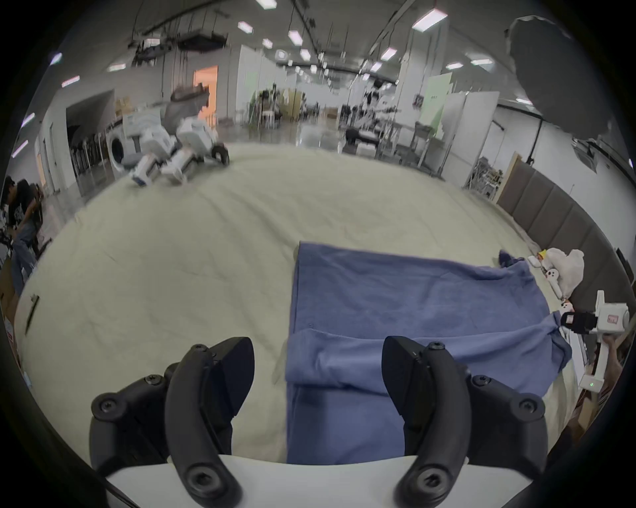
What's the distance to the spot at pixel x=162, y=182 from the camera position? Reply in plain English. -> The distance between the lens and the spot at pixel x=162, y=182 is 40.9 centimetres.
What's the distance to the spot at pixel x=467, y=179 from the camera position? Reply in plain English. -> The distance between the lens and the spot at pixel x=467, y=179 is 198.7 centimetres.
What's the distance to the spot at pixel x=474, y=212 from the camera position? Reply in plain English. -> The distance between the lens and the spot at pixel x=474, y=212 is 56.6 centimetres.
What's the distance to the spot at pixel x=352, y=401 from the camera position? Reply in plain English. -> The distance between the lens and the spot at pixel x=352, y=401 is 13.5 centimetres.
What's the distance to the spot at pixel x=402, y=176 from the camera position? Reply in plain English. -> The distance between the lens and the spot at pixel x=402, y=176 is 66.3 centimetres.
